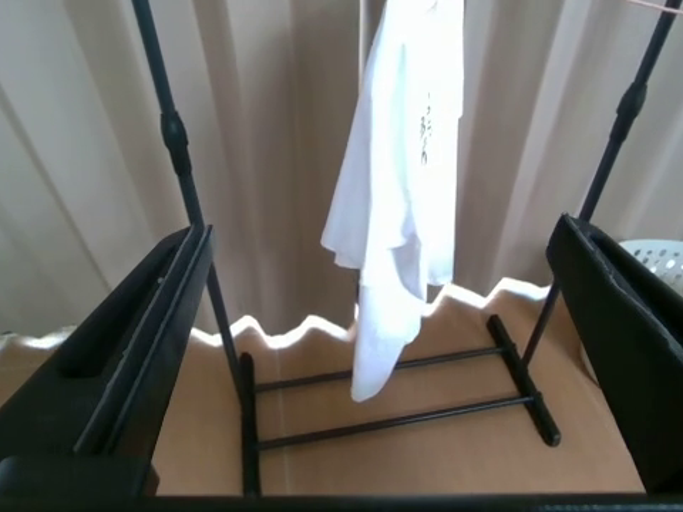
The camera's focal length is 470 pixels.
Input: what depth is point 493,43 at
a. 137 mm
b. 260 mm
c. 496 mm
d. 945 mm
Output: d. 945 mm
Input: Any idea how far point 335,315 is from point 510,80?
a. 163 mm
b. 468 mm
c. 276 mm
d. 793 mm
Output: d. 793 mm
Input: Estimate the real-world distance between point 131,225 and point 443,260.
a. 724 mm
b. 1579 mm
Output: a. 724 mm
